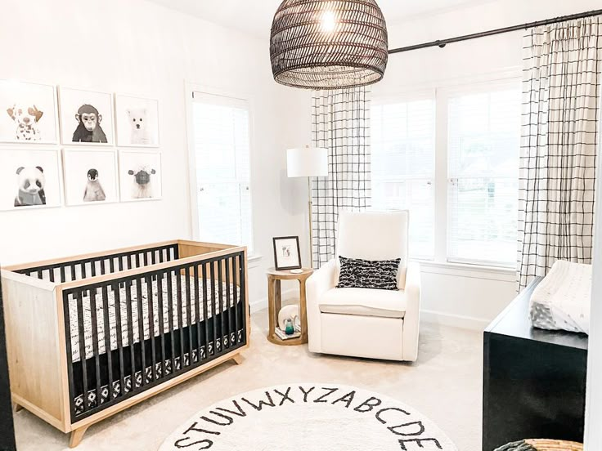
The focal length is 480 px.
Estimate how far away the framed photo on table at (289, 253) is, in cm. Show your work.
Endpoints: (287, 236), (287, 270)
Physical span ≈ 26.9 cm
Apparent span = 270 - 236 = 34 px
Depth = focal length × physical span / apparent span = 480 × 26.9 / 34 = 379.8 cm
